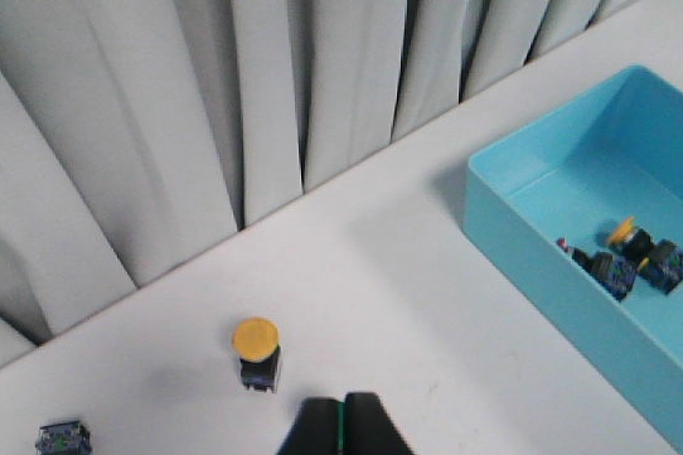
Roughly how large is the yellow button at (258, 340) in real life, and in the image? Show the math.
True size ≈ 3.6 cm
Edges: (232, 340), (277, 340)
Size in pixels = 277 − 232 = 45 px
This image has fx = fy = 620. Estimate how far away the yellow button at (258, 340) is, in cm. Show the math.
Distance from the camera = focal length × true size ÷ size in pixels = 620 × 3.6 ÷ 45 = 49.6 cm
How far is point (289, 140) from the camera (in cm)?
57.7
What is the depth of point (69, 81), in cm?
40.4
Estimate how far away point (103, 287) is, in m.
0.58
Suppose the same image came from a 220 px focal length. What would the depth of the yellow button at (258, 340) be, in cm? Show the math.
Distance from the camera = focal length × true size ÷ size in pixels = 220 × 3.6 ÷ 45 = 17.6 cm
